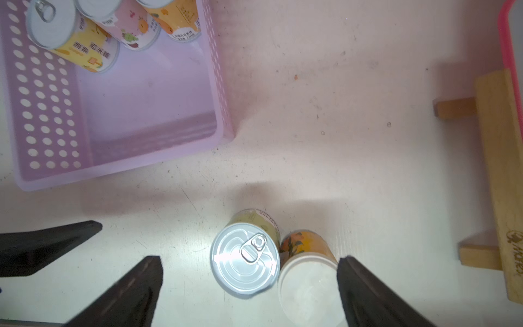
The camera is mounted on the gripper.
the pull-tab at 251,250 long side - 3 cm
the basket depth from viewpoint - 29 cm
